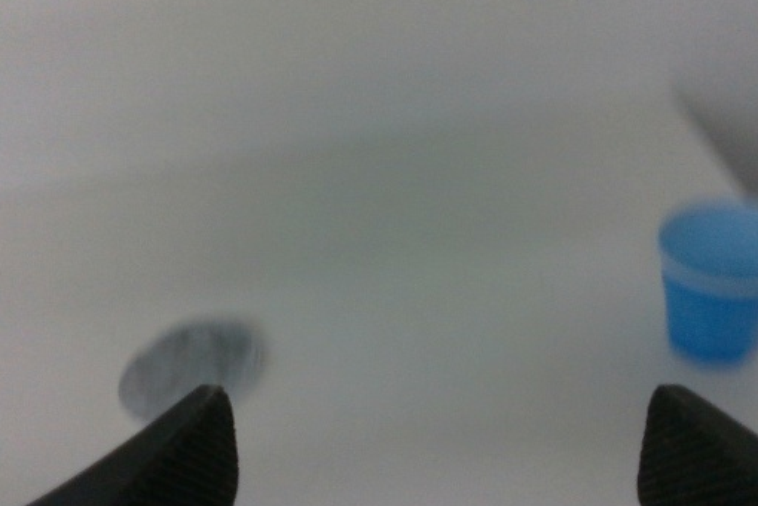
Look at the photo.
[INFO] the cup side relative to gripper (left/right): Right.
[INFO] TCP to the cup along tool axis: 24 cm.
